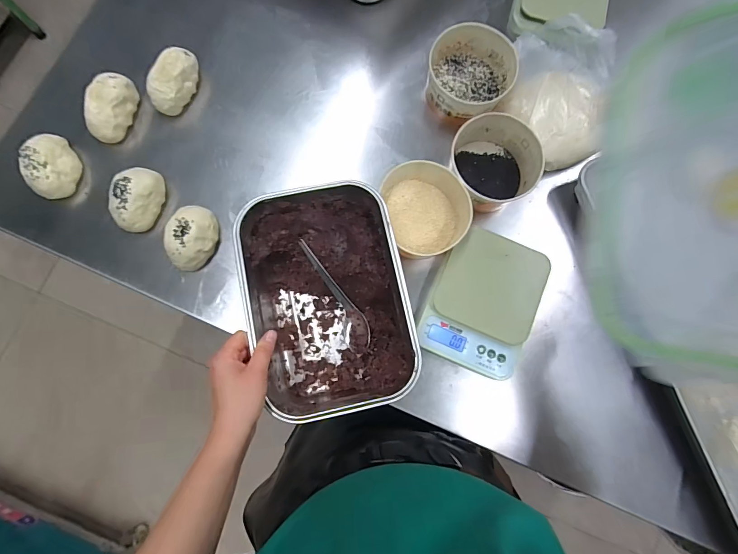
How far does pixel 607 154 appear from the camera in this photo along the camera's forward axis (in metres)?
0.82

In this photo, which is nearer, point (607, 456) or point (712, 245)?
point (607, 456)

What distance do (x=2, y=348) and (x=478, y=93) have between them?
215.0 cm

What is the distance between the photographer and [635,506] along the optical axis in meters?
0.47

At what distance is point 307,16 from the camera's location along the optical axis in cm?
61.9

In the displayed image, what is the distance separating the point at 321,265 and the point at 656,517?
551mm

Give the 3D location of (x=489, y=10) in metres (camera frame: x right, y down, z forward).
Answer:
(0.214, -0.474, 0.641)

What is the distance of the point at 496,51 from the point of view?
57.2 cm

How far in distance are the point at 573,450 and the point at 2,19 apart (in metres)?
2.31

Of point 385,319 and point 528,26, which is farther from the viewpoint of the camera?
point 528,26

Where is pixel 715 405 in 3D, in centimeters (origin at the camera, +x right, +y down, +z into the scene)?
(46.5, 17.3, 48.4)

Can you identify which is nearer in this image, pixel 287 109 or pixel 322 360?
pixel 322 360

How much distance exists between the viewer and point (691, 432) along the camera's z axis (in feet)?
1.52

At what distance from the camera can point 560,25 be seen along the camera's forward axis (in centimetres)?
58.2

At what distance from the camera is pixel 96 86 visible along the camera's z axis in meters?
0.51

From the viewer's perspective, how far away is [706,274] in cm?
59.4

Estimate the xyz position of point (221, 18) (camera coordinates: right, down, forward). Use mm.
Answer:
(-245, -430, 600)

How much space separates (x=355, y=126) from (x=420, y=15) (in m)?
0.24

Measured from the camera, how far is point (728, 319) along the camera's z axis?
1.815ft

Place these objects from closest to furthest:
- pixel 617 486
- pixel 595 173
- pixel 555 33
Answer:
1. pixel 617 486
2. pixel 555 33
3. pixel 595 173

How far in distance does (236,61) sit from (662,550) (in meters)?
0.91

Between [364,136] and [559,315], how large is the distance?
0.42 meters

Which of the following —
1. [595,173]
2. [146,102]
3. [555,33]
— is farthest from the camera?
[595,173]
